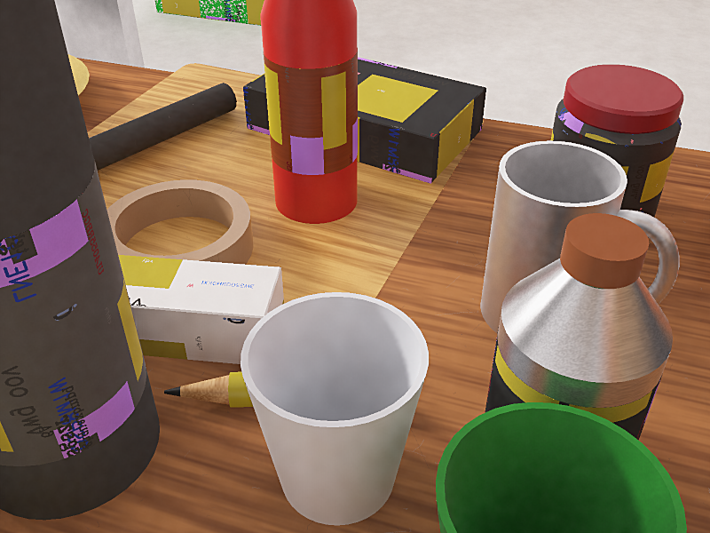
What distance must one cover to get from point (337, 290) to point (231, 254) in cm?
7.0

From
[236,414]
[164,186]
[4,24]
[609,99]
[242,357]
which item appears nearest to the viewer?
[4,24]

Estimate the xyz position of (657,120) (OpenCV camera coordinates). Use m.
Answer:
(0.181, -0.087, 0.452)

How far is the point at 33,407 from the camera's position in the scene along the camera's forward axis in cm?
30.3

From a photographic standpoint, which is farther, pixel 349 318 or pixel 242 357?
pixel 349 318

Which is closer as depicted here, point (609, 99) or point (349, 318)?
point (349, 318)

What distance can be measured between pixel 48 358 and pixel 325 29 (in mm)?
253

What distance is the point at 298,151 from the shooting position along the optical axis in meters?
0.496

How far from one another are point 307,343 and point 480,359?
0.121 metres

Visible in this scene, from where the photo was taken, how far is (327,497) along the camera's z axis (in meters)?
0.326

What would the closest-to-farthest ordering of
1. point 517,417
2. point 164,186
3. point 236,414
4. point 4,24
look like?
point 4,24 < point 517,417 < point 236,414 < point 164,186

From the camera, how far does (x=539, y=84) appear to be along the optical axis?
2.504 m

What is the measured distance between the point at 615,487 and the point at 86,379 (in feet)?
0.699

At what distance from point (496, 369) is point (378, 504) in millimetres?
85

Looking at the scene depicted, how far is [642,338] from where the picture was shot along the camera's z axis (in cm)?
28.5

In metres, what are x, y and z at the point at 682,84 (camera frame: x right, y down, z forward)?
(1.085, -0.601, 2.502)

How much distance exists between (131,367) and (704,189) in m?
0.438

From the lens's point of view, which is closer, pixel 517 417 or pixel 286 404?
pixel 517 417

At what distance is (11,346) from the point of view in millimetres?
282

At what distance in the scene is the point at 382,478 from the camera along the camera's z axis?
328 millimetres

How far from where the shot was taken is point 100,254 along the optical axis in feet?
0.977

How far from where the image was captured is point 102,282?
0.303 m

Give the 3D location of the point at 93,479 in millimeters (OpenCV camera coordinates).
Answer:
(-118, 96, 342)
